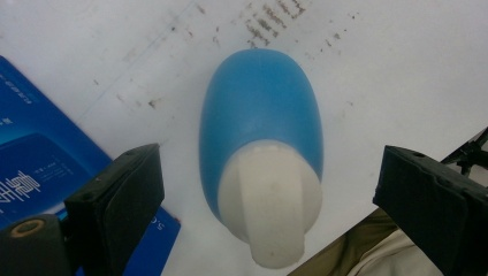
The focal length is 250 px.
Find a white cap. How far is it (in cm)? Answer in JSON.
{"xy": [269, 191], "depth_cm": 6.9}
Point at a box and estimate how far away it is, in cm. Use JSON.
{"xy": [51, 158], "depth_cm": 20.3}
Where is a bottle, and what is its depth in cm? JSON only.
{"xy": [261, 147], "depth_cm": 7.8}
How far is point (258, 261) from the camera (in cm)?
7.0
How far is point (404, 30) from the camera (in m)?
0.245
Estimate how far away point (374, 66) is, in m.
0.252
